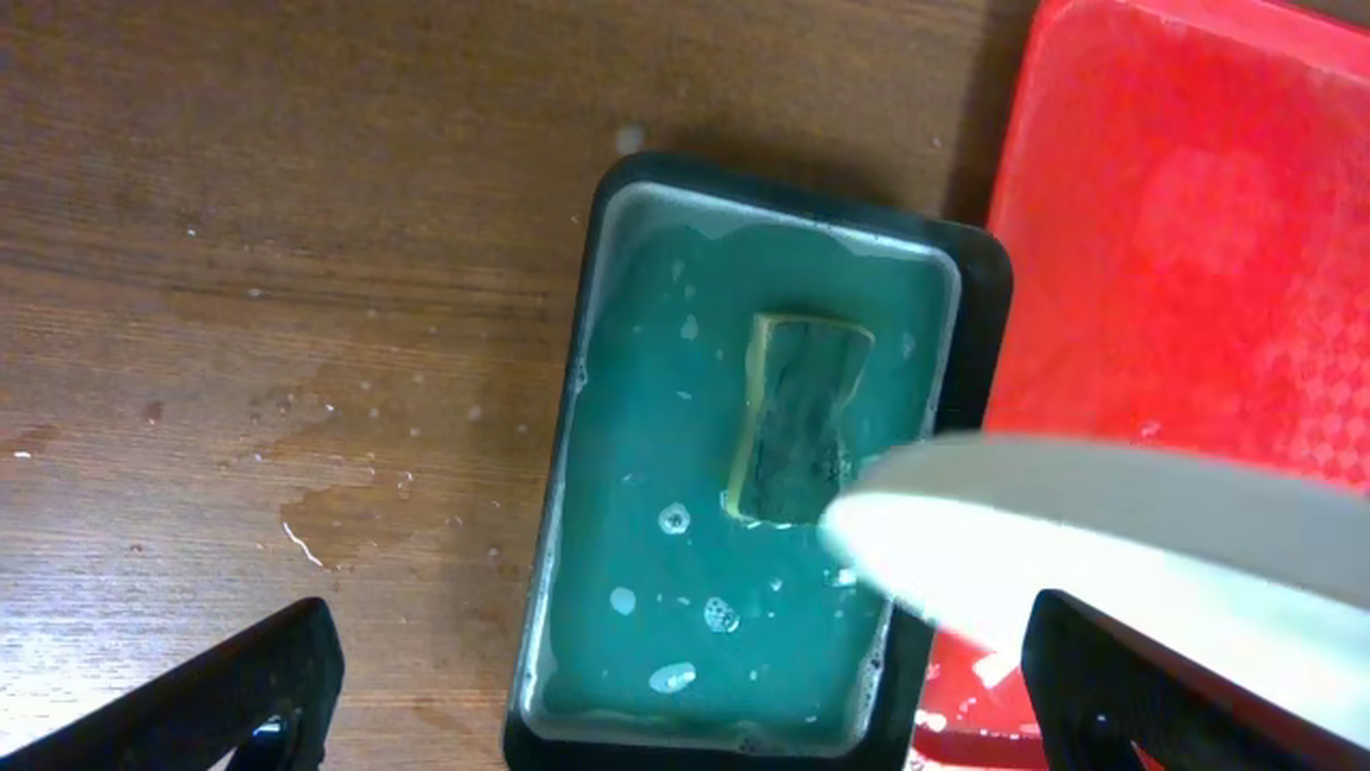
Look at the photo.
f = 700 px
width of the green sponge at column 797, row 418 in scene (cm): 4
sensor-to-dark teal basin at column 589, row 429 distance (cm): 31
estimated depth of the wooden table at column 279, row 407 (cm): 30
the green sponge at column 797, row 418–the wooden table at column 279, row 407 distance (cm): 23
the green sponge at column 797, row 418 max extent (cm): 10
